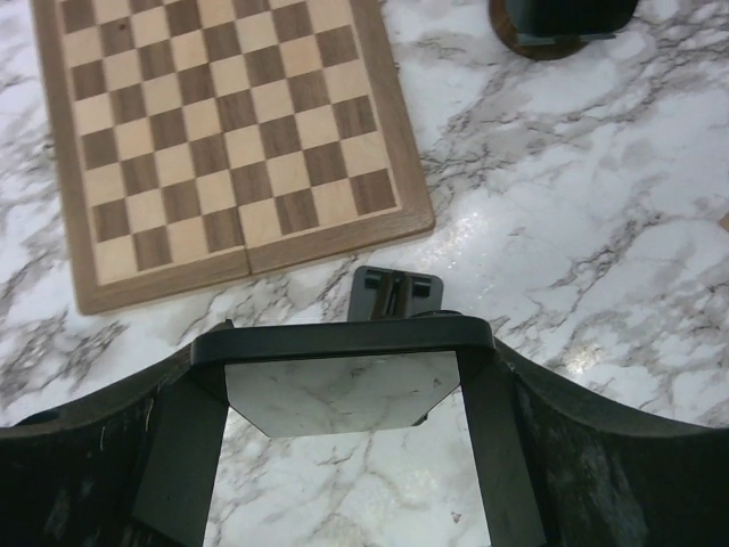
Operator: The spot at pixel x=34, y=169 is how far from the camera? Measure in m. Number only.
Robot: 0.389
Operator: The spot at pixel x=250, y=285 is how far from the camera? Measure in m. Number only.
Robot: 0.362
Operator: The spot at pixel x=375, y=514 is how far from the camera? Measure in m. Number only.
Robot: 0.335
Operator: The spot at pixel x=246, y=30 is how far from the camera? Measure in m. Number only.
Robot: 0.358
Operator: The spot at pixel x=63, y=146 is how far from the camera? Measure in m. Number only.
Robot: 0.363
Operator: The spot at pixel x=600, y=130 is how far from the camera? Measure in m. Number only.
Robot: 0.352
